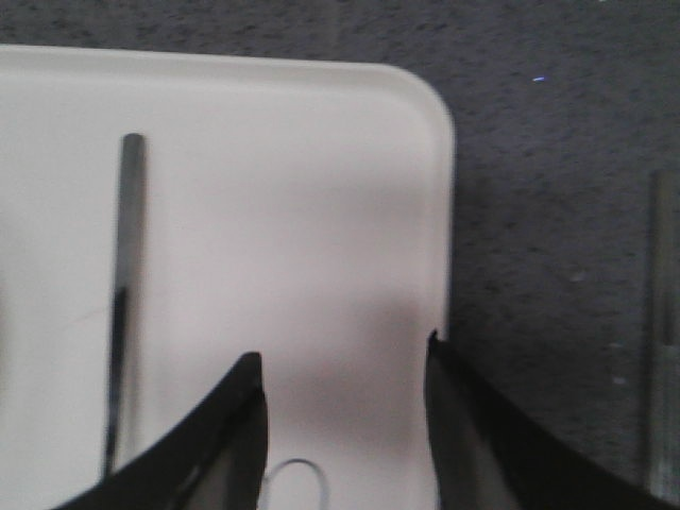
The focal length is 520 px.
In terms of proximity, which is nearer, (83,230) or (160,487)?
(160,487)

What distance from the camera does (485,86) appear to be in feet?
0.78

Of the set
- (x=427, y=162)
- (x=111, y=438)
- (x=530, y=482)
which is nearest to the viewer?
(x=530, y=482)

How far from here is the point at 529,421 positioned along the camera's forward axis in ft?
0.26

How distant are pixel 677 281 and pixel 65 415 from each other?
251 millimetres

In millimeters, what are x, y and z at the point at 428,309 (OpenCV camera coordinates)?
(37, 27, 209)

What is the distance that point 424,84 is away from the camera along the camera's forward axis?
0.22 m

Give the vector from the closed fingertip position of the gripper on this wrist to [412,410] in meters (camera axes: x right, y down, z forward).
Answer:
(0.027, 0.033, 0.088)

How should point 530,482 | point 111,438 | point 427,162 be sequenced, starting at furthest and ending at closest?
point 427,162
point 111,438
point 530,482

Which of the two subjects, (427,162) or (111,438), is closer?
(111,438)

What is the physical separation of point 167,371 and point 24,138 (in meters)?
0.11

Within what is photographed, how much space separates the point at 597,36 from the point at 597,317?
130 millimetres

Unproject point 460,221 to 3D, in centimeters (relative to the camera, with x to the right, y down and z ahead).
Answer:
(5.3, -0.9, 22.3)

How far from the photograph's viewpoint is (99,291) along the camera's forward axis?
0.21 metres

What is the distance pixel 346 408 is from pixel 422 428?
0.098 feet

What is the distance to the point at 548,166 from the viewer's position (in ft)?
0.76

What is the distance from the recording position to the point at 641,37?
0.808 feet

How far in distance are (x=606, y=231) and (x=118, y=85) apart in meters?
0.22

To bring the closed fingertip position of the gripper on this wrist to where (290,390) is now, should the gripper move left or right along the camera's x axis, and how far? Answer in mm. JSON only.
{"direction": "left", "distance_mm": 21}

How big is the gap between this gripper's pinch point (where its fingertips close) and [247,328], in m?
0.10

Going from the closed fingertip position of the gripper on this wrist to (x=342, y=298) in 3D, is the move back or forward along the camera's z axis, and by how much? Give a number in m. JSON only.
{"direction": "forward", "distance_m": 0.096}

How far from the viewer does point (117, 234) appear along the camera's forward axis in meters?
0.21

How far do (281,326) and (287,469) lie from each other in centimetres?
5.3

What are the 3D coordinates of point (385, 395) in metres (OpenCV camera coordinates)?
(0.019, 0.060, 0.205)

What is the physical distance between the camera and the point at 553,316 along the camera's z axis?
216 millimetres

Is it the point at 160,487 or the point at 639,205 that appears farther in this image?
the point at 639,205

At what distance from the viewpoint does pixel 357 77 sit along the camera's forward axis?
22.1 centimetres
